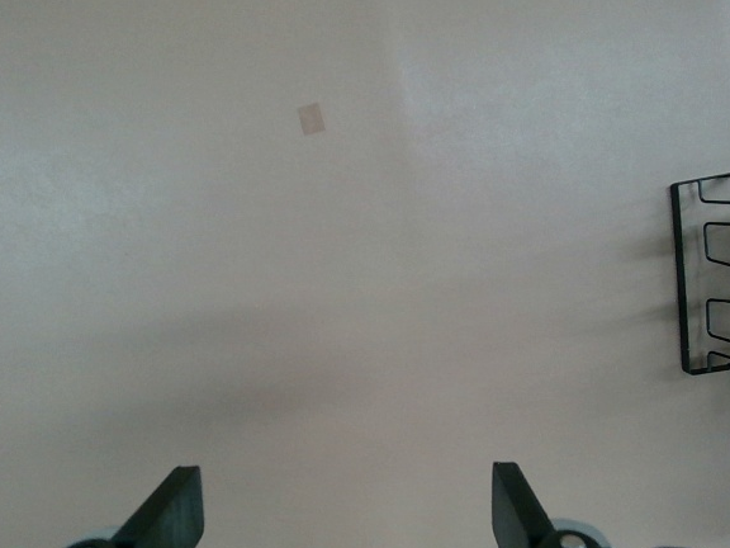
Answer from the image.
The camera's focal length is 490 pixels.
(1) How far into the scene is pixel (399, 37), counting from the camera? Answer in cm. A rough figure will do. Write numbers in words.
Solution: Fifty-two centimetres.
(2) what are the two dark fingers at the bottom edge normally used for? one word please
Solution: gripping
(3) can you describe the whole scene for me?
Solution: a camera looks at a plain, pale greyish surface with soft shadows and a small tan square patch on it. a black wire rack is partly visible at the right edge, and two dark gripper fingers poke in from the bottom.
(4) Need depth of the rack located at (728, 274) from the camera. Answer in cm. A rough figure will do. Write numbers in words.
Solution: Fifty-five centimetres.
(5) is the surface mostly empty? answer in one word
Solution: yes
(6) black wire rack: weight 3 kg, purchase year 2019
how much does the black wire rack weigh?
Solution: 3 kg
(7) what is distance between pixel (573, 43) and the rack located at (728, 274)
Answer in cm. A rough figure will do. Write numbers in words.
Solution: Thirty-two centimetres.
